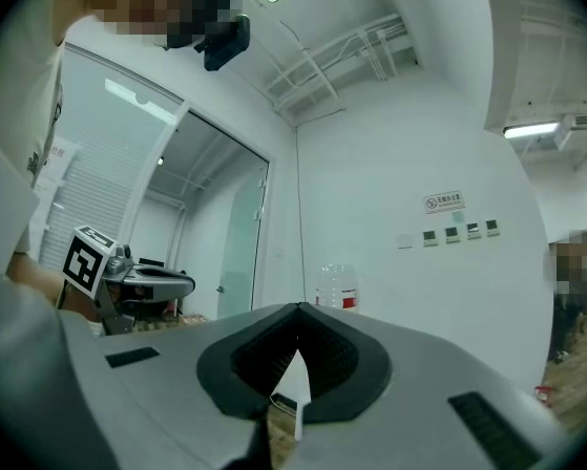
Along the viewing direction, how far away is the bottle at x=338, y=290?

Around 0.859 metres.

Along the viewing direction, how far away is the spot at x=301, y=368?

Around 1.076 metres.

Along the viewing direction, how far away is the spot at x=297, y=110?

Around 2.038 metres.

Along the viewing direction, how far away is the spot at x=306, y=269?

Around 1.311 metres.

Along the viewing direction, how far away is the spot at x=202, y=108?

Around 0.992 metres.

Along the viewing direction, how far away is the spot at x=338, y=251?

Around 1.166 metres.

